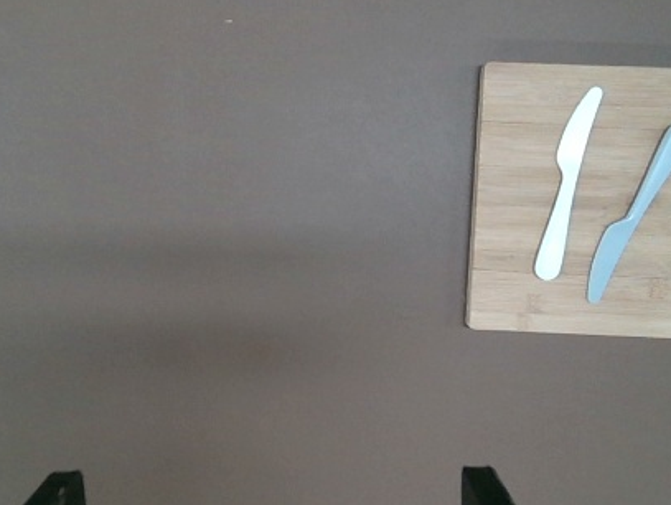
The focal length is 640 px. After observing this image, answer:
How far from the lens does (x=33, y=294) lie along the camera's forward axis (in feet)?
1.949

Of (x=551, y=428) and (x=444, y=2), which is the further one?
(x=551, y=428)

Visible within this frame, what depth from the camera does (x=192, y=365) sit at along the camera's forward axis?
599 mm

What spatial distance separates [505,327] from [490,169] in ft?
0.469

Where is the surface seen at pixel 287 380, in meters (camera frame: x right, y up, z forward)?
(-0.045, -0.120, 0.600)

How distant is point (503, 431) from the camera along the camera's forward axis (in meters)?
0.602

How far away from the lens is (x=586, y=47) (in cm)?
56.7

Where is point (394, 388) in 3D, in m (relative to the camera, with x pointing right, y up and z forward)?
(0.055, -0.127, 0.599)

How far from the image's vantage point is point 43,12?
22.38 inches

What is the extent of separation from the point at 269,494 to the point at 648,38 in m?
0.542

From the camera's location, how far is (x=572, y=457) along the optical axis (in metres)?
0.604

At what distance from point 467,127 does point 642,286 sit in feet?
0.689

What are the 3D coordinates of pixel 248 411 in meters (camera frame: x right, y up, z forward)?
(-0.083, -0.151, 0.603)

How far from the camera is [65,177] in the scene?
0.583 meters

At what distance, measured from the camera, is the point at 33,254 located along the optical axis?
59.0 centimetres

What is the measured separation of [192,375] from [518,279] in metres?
0.314

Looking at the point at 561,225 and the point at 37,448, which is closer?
the point at 561,225

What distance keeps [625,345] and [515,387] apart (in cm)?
10.7

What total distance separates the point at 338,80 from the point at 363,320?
22.0 centimetres

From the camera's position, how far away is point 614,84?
21.92 inches
